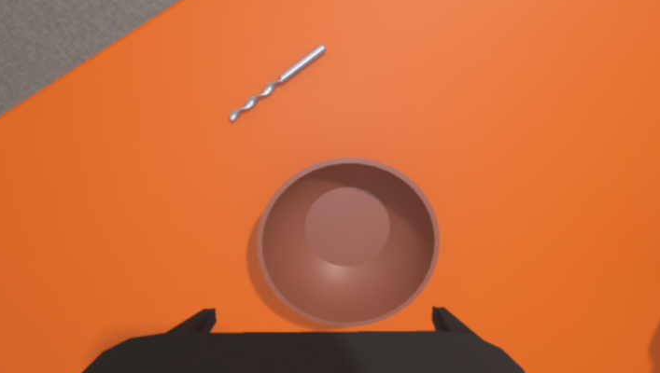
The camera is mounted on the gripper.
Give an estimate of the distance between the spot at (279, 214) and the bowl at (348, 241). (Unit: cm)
5.0 cm.

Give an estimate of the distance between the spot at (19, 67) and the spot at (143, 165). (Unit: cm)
81.8 cm.

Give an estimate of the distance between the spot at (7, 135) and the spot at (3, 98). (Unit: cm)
79.8 cm.

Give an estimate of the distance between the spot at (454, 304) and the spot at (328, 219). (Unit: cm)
10.8 cm.

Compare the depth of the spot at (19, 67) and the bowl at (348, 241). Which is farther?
The spot at (19, 67).

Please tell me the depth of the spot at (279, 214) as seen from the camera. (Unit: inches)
9.4 in.

